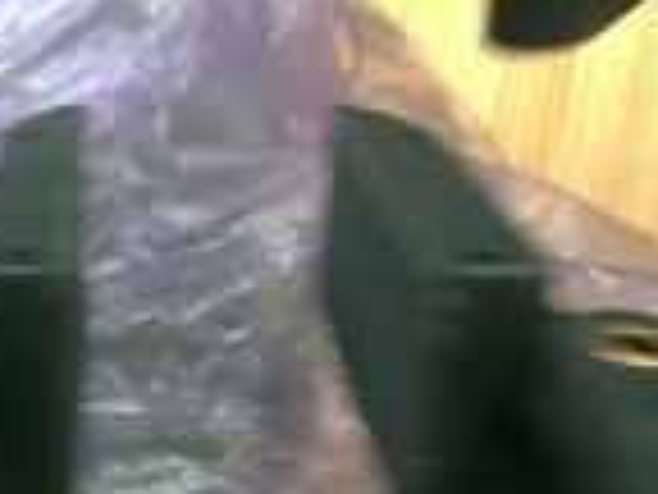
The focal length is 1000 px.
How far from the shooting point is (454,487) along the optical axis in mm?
86

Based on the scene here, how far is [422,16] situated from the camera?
0.471 metres

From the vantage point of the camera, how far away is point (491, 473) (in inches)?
3.39

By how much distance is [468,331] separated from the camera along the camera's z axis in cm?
8.0

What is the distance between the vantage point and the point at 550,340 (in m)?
0.080

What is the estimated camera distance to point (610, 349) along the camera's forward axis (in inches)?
3.07

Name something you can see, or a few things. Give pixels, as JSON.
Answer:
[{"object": "bag", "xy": [79, 20]}]

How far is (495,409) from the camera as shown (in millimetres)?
83
